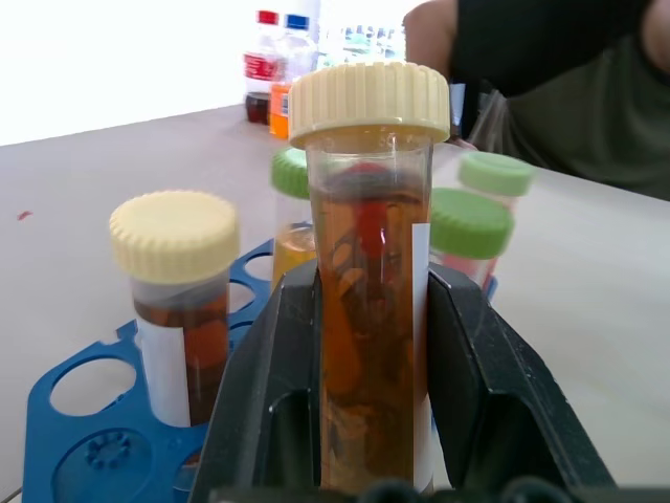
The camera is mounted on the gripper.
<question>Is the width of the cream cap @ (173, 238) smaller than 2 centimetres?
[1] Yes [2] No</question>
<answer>[2] No</answer>
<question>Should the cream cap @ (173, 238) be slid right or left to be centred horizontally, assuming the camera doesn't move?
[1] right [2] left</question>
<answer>[1] right</answer>
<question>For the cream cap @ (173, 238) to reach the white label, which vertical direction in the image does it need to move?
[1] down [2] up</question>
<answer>[1] down</answer>
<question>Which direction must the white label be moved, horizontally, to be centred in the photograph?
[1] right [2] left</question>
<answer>[1] right</answer>
